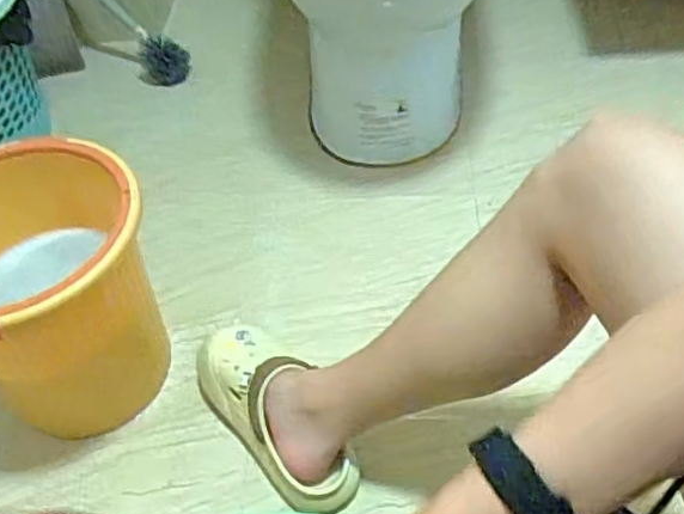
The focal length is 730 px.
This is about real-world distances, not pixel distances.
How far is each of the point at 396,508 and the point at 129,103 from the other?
911 millimetres

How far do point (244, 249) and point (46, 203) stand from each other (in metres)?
0.291

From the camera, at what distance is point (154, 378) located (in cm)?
87.9

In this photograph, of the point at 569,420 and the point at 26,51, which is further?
the point at 26,51

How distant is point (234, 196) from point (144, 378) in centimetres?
34.1

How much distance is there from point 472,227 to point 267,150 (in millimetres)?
351

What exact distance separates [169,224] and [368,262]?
30.6 cm

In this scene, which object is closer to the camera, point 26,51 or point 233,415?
point 233,415

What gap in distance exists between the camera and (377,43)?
3.163ft

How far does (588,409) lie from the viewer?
1.178 feet

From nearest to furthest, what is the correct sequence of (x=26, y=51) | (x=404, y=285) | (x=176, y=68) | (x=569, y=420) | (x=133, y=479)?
1. (x=569, y=420)
2. (x=133, y=479)
3. (x=404, y=285)
4. (x=26, y=51)
5. (x=176, y=68)

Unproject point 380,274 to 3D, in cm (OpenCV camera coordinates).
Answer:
(5.2, 2.4, 100.2)

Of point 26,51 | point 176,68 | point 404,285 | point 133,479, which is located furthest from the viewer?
point 176,68

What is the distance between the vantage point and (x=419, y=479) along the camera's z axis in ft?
2.763

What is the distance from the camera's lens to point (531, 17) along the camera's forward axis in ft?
4.140

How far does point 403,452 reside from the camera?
0.829 m

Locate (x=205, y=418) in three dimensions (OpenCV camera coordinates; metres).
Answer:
(-0.164, 0.194, 0.852)

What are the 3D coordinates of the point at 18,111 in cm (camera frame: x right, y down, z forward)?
(-51.2, -23.0, 111.8)

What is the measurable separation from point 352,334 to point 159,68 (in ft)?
2.178

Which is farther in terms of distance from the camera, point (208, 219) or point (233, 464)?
point (208, 219)

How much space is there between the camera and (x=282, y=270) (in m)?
1.006

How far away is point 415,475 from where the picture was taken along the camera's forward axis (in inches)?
33.10

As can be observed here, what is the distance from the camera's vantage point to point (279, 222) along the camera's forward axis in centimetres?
105.7
